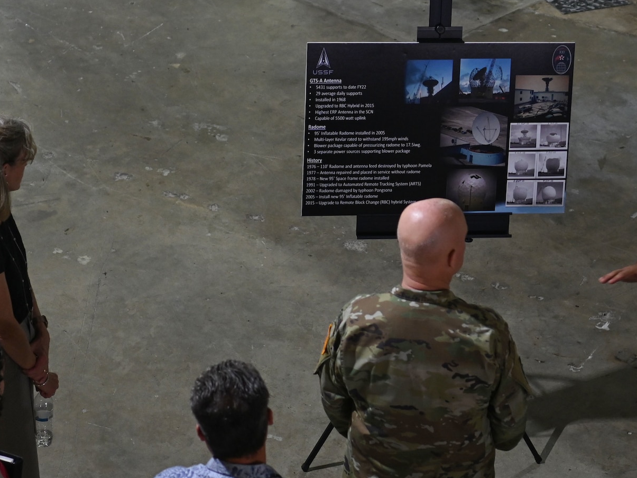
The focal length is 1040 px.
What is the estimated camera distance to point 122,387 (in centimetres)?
474

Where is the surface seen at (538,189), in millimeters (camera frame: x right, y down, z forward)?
(907, -207, 4242)

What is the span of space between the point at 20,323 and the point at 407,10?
5202mm

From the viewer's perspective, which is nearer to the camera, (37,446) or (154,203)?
(37,446)

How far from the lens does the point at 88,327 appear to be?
16.7 feet

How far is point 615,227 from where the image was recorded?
5855 mm

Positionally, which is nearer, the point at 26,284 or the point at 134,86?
the point at 26,284

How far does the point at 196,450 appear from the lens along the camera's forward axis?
4411mm

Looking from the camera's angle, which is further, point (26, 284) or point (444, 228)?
point (26, 284)

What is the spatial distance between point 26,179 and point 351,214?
104 inches

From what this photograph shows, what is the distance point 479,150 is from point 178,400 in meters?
1.73

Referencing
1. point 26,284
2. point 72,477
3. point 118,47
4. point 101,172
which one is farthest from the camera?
point 118,47

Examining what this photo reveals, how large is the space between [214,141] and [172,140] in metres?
0.26

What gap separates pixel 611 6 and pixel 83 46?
13.3 feet

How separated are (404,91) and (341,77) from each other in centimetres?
25

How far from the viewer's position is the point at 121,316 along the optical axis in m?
5.16

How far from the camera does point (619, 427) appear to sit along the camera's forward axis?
14.8ft

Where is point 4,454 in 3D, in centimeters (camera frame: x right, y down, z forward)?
(-88, 61, 298)

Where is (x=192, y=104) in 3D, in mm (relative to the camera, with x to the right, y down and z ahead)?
(-812, -864, 6840)

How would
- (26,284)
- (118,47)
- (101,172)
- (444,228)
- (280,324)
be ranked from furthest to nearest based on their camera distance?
(118,47) → (101,172) → (280,324) → (26,284) → (444,228)

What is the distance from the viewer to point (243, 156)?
640 cm

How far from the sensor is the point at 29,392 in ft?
12.2

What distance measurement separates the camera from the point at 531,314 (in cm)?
521
